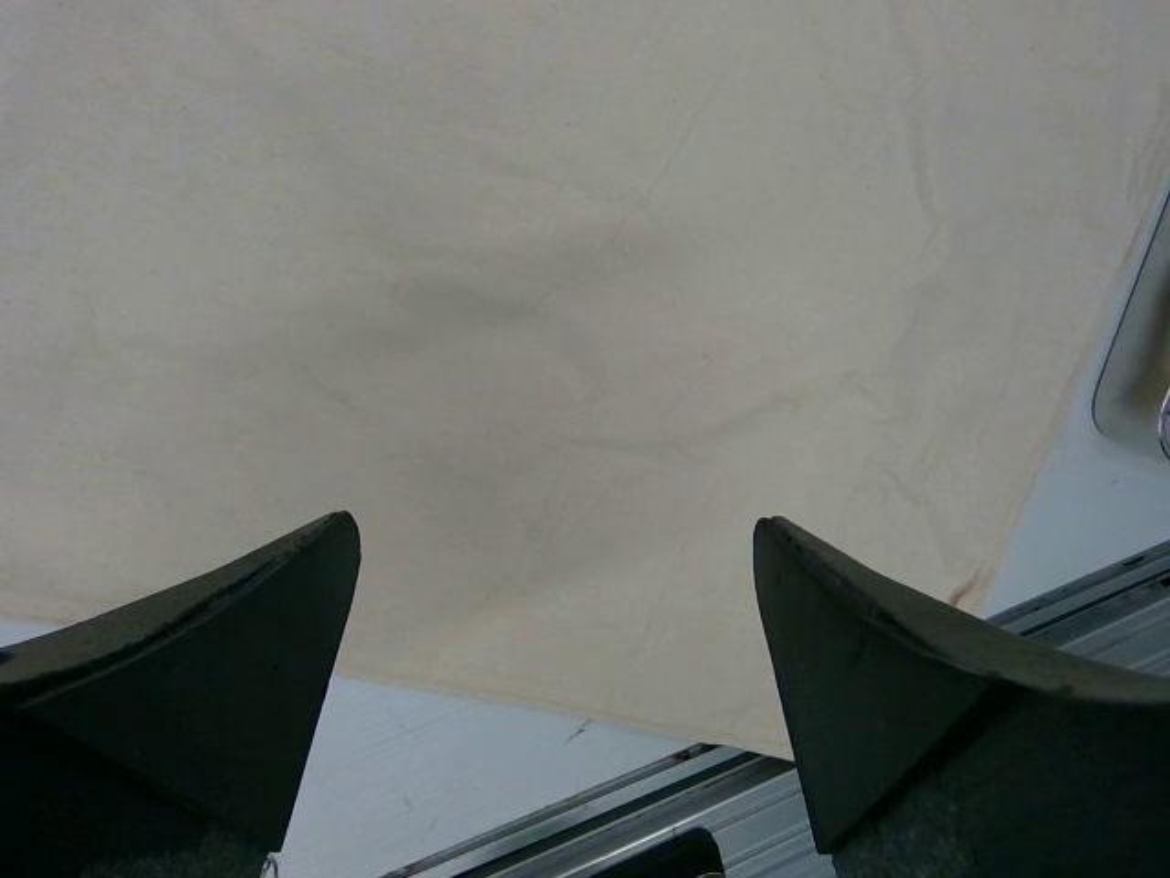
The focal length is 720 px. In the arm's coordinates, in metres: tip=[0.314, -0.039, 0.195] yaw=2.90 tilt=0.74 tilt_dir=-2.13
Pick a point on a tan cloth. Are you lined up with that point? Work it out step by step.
Tan cloth: at (567, 291)
Where the gripper would land if it went straight down: (465, 412)
Error right in the picture ≈ 0.046 m
Error up in the picture ≈ 0.052 m
Picture right, in the arm's axes = (cos(yaw), sin(yaw)) = (cos(2.90), sin(2.90)) = (-0.971, 0.239)
Picture up, in the arm's axes = (-sin(yaw), cos(yaw)) = (-0.239, -0.971)
Move = error right × picture right + error up × picture up = 0.046 × (-0.971, 0.239) + 0.052 × (-0.239, -0.971) = (-0.057, -0.039) m
New position = tip + move = (0.314, -0.039) + (-0.057, -0.039) = (0.257, -0.078) m
Distance to move = √((-0.057)² + (-0.039)²) = 0.069 m
Lined up (within 0.02 m)? 0.069 ≥ 0.02, so no
